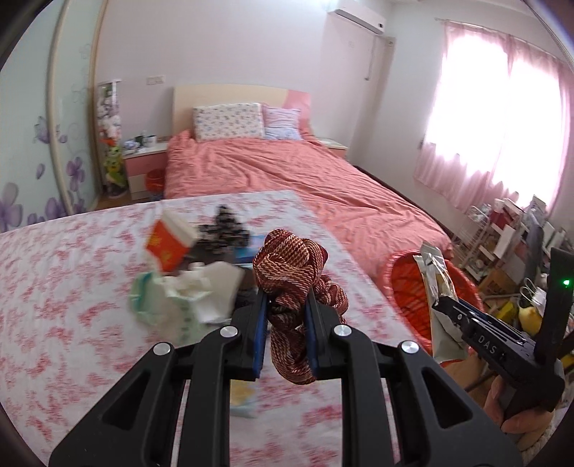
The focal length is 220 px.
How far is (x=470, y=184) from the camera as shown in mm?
1649

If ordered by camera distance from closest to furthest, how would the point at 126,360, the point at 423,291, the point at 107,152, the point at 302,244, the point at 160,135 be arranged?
the point at 302,244
the point at 126,360
the point at 423,291
the point at 107,152
the point at 160,135

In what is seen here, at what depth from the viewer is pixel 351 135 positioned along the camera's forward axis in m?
2.86

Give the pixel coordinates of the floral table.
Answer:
(72, 287)

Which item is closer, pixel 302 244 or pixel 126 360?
pixel 302 244

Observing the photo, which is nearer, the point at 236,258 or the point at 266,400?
the point at 266,400

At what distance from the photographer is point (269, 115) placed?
6.587 feet

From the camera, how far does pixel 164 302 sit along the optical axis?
0.676ft

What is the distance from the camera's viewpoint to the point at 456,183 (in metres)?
1.82

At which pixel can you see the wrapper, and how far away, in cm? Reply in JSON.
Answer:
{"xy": [435, 283], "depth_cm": 19.3}

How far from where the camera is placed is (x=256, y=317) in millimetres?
88

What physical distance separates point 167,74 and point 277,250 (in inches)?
90.87

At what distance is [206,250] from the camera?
0.31 metres

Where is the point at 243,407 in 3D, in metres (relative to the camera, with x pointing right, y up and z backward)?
(-0.038, -0.156, -0.154)

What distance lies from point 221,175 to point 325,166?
0.81m

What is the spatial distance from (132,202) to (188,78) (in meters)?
1.29

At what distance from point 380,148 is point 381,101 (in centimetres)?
72.5

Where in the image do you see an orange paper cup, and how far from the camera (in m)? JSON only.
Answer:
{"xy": [168, 244], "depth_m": 0.263}

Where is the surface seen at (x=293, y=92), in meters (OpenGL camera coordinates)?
(0.091, 1.565, -2.087)

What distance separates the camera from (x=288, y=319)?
104mm

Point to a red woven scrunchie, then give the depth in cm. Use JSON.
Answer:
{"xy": [290, 272], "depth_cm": 11.3}

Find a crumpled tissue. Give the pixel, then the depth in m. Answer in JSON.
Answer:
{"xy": [187, 298], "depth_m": 0.211}
